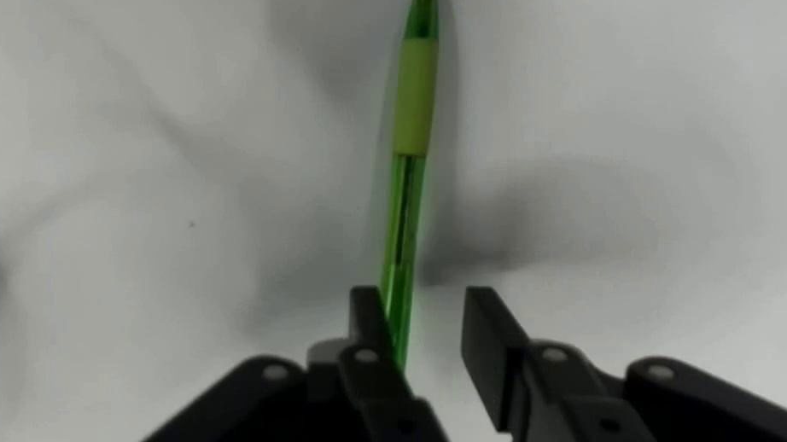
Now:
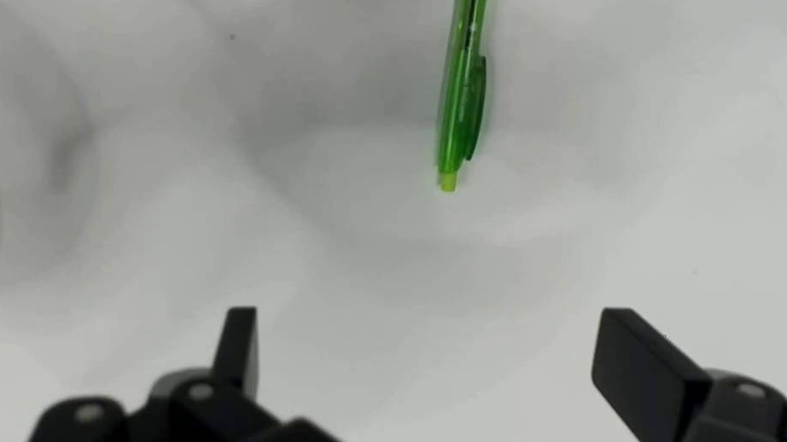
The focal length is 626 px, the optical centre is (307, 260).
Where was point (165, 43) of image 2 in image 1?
[111, 230]
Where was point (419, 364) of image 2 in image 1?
out of view
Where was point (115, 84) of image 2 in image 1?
[51, 273]
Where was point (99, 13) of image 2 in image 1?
[35, 194]
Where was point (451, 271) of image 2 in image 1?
out of view
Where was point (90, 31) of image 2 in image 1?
[23, 214]
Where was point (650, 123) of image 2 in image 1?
[699, 345]
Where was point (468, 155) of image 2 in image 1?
hidden
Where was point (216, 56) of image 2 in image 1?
[172, 247]
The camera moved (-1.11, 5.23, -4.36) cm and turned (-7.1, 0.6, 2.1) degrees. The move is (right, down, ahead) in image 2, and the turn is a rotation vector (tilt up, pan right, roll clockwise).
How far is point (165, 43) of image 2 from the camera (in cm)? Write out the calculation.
Match in image 1: (111, 230)
Lens distortion: small
Corrected for the turn = (111, 230) rotated by (7.1, -0.6, -2.1) degrees = (99, 159)
Parallax in y = 159 − 43 = 116 px
Pixels from centre = 159 − 260 = -101 px
Depth = (focal length × move down − pixels from centre × move ahead) / parallax = (626 × 5.23 − (-101) × (-4.36)) / 116 = (3273.98 − 440.36) / 116 = 2833.62 / 116 = 24.4 cm
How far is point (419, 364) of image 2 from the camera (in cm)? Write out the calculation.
Match in image 1: out of view, so can't triangulate
Depth ≈ 30.6 cm
